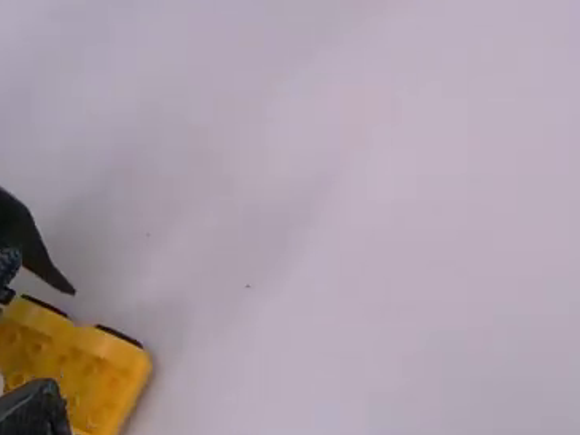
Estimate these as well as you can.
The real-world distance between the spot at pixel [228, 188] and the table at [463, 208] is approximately 14.0 cm.
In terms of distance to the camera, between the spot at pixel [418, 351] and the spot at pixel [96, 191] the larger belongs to the spot at pixel [96, 191].
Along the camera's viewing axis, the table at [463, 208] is 34.9 cm out.
